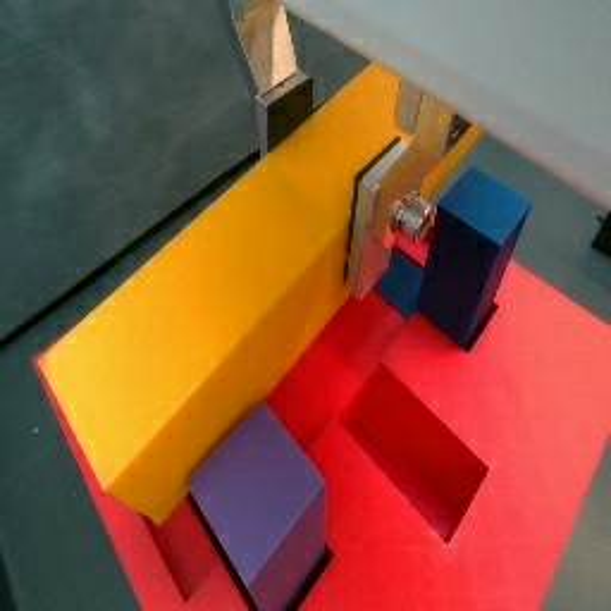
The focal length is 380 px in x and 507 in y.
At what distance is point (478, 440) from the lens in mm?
170

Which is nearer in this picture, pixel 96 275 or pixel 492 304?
pixel 492 304

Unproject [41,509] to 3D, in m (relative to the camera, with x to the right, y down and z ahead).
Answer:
(-0.150, 0.089, 0.217)

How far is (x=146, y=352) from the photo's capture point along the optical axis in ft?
0.312

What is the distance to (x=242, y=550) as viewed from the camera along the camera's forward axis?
0.323ft

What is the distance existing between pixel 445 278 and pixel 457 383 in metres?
0.040

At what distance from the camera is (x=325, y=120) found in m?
0.140

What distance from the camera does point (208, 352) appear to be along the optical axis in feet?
0.314

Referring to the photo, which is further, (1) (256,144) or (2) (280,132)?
(1) (256,144)

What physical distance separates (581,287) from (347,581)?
9.94 inches

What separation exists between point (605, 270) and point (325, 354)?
238 mm

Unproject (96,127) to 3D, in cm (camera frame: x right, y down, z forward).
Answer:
(-16.6, -11.2, 30.6)

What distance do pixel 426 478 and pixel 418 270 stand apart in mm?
93

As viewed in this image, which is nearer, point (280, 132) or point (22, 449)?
point (280, 132)

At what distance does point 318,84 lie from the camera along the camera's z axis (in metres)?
0.410

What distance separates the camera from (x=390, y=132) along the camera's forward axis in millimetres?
137

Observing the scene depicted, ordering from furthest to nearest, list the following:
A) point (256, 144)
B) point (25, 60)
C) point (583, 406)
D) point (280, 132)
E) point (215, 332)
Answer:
1. point (256, 144)
2. point (25, 60)
3. point (583, 406)
4. point (280, 132)
5. point (215, 332)

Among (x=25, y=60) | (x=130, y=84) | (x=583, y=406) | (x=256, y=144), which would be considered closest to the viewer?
(x=583, y=406)

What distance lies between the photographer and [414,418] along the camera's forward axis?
0.190 m

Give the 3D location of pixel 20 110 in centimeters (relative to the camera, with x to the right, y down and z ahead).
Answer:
(-21.1, -11.2, 28.1)

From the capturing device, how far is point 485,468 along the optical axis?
16.5cm

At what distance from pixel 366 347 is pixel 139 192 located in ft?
0.751

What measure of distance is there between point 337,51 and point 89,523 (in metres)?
0.408
